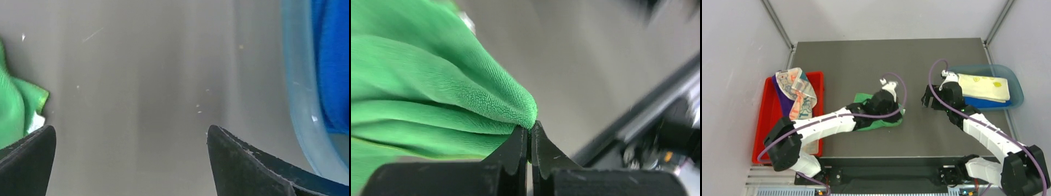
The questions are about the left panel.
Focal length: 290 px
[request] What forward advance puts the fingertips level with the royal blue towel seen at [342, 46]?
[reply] Approximately 6.7 cm.
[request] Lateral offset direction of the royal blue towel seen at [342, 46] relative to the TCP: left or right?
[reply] Right.
